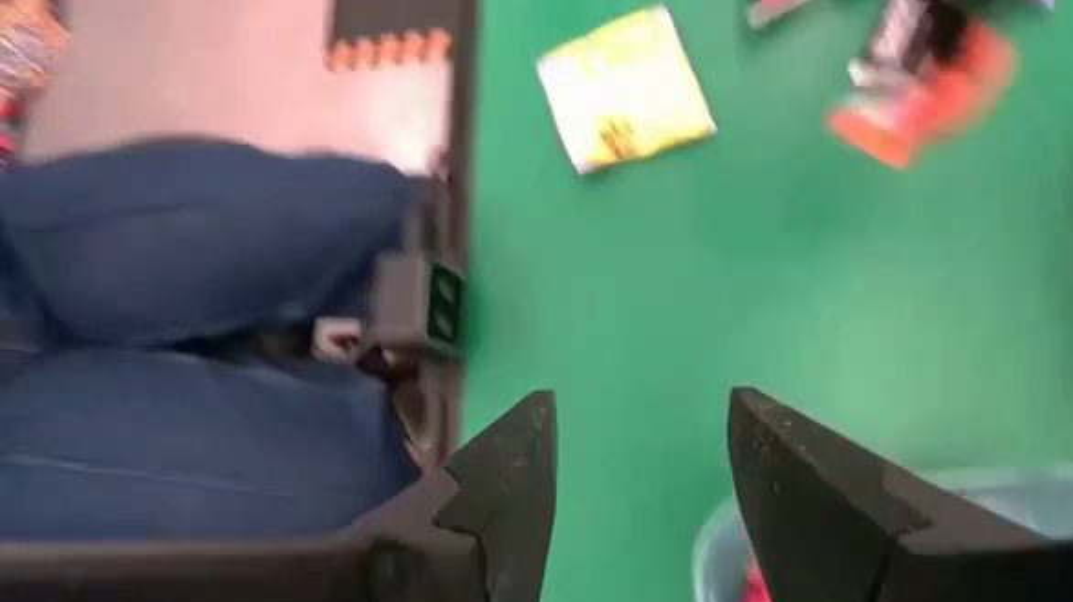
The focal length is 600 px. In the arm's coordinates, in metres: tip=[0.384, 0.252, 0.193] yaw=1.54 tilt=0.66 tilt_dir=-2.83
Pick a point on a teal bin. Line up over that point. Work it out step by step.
Teal bin: at (1064, 500)
Going straight down, the gripper lands at: (704, 462)
Error right in the image ~ 0.132 m
Error up in the image ~ -0.015 m
Image right, in the arm's axes = (cos(yaw), sin(yaw)) = (cos(1.54), sin(1.54)) = (0.031, 1.000)
Image up, in the arm's axes = (-sin(yaw), cos(yaw)) = (-1.000, 0.031)
Move = error right * image right + error up * image up = 0.132 * (0.031, 1.000) + (-0.015) * (-1.000, 0.031) = (0.019, 0.132) m
Goal = tip + move = (0.384, 0.252) + (0.019, 0.132) = (0.403, 0.384) m
Length of the move = sqrt(0.019**2 + 0.132**2) = 0.133 m
Lined up already (within 0.02 m)? 0.133 >= 0.02, so no
